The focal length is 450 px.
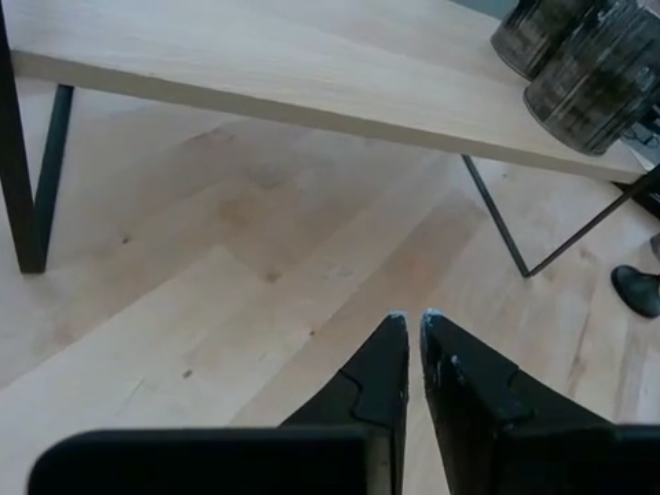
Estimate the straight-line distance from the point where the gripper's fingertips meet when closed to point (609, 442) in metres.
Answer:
0.07

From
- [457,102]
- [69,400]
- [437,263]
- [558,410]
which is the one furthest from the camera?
[437,263]

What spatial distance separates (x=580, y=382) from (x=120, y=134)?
431 mm

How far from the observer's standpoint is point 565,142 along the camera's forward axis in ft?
0.98

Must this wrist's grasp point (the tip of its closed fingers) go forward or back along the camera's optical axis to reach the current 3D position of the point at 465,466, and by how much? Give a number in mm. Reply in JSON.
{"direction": "back", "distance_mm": 36}

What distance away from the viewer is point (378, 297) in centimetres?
34.7

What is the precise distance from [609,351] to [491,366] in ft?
1.38

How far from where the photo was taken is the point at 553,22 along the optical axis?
31.5 cm

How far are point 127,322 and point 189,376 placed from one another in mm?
49

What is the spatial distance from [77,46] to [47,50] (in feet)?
0.04

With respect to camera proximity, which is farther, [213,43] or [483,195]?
[483,195]

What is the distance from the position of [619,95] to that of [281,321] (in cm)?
26.4

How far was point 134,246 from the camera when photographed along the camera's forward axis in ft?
0.99

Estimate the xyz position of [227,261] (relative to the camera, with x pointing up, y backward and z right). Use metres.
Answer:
(-0.010, -0.320, -0.071)

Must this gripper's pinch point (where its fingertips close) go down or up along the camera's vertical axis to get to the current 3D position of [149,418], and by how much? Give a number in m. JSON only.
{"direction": "down", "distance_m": 0.071}

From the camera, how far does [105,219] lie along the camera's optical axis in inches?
12.10

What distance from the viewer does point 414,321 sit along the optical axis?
13.59 inches

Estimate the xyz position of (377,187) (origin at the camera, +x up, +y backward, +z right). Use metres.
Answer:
(0.057, -0.428, 0.046)

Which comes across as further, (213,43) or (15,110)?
(213,43)

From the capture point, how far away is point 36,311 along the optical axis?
0.26m

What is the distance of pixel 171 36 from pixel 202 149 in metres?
0.17

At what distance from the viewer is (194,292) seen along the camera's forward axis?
0.30 m

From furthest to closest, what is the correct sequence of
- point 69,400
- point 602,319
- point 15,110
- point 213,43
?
point 602,319 → point 69,400 → point 213,43 → point 15,110

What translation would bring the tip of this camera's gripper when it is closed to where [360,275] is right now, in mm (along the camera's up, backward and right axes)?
(-2, -246, 5)

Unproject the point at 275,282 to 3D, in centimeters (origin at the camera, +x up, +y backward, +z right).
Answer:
(-2.5, -32.3, -3.8)

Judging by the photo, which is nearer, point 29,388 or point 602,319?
point 29,388

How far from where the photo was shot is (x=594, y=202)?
57.1 cm
